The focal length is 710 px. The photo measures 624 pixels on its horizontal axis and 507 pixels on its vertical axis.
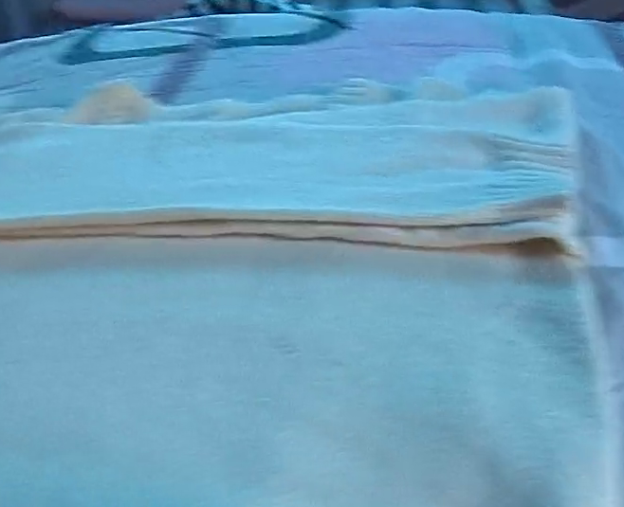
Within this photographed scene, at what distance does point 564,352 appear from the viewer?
223 millimetres

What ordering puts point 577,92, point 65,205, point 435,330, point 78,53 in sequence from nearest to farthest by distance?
point 435,330 < point 65,205 < point 577,92 < point 78,53

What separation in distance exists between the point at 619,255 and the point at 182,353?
0.595 ft

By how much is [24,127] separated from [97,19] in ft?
5.070

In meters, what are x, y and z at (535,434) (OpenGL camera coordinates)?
(0.067, -0.051, -0.197)

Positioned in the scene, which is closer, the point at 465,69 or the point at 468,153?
the point at 468,153

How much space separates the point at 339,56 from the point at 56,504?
15.32 inches

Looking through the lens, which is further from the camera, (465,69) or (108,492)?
(465,69)

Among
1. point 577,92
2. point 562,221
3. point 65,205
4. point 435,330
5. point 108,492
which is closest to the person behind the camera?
point 108,492

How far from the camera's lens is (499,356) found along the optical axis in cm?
22.5

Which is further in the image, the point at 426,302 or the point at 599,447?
the point at 426,302

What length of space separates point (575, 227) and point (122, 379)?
0.648ft

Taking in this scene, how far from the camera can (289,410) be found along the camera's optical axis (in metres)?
0.213

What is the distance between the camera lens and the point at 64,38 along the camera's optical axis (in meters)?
0.646

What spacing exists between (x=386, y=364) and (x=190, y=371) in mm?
65

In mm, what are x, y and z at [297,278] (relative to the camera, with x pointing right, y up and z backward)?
(-6, -9, -269)

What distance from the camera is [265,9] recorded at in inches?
41.62

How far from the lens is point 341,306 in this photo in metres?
0.252

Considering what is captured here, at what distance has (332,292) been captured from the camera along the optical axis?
0.852 ft

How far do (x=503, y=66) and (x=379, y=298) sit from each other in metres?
0.275

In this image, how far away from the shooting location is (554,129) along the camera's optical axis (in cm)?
35.2

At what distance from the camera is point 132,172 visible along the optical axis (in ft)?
1.123

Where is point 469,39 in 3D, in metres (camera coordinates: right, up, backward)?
(0.120, 0.165, -0.514)
